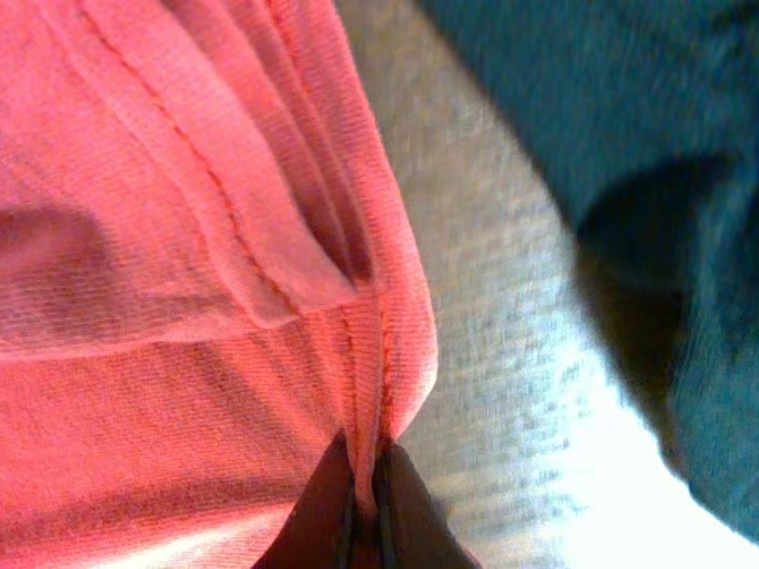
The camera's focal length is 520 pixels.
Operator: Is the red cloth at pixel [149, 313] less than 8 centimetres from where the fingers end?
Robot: yes
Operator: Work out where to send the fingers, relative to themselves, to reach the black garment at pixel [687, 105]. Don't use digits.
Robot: five centimetres right, six centimetres up, one centimetre forward
